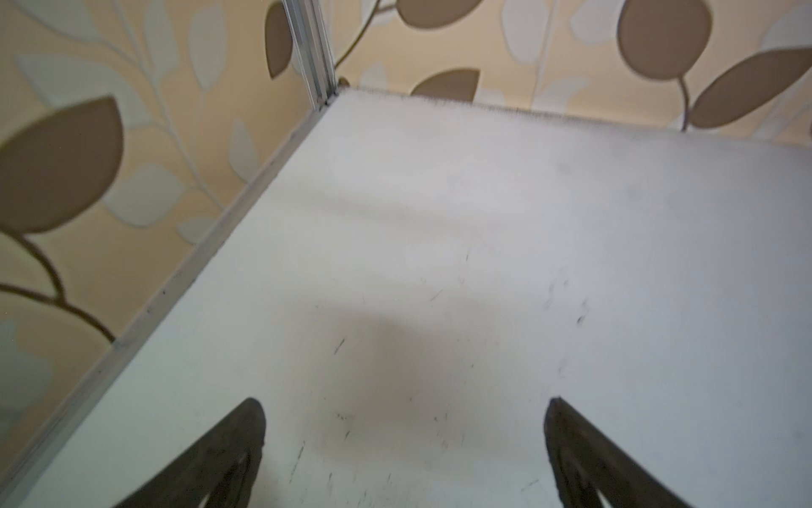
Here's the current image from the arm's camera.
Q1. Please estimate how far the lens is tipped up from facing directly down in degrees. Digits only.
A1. 36

